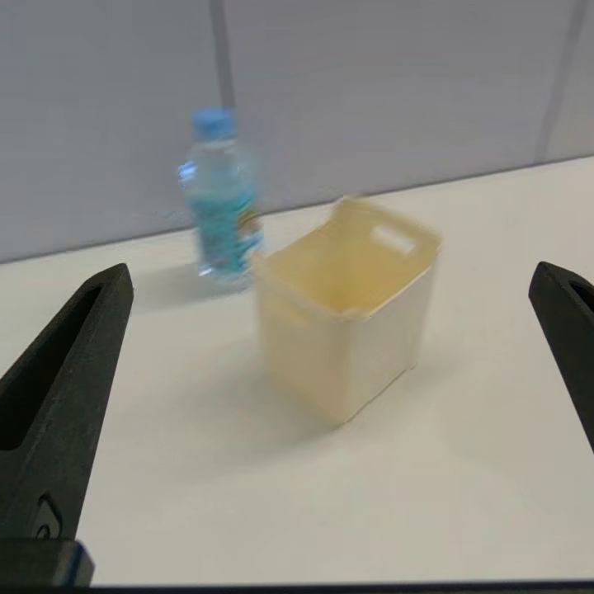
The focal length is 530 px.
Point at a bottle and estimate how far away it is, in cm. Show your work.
Pixel: (214, 170)
Endpoints: (204, 109), (236, 288)
Apparent size = √((236 - 204)² + (288 - 109)²) = 182 px
True size ≈ 17.2 cm
Distance from the camera = focal length × true size / apparent size = 530 × 17.2 / 182 = 50.1 cm
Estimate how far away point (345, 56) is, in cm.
55.5
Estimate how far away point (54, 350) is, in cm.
9.3
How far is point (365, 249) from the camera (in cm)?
43.3
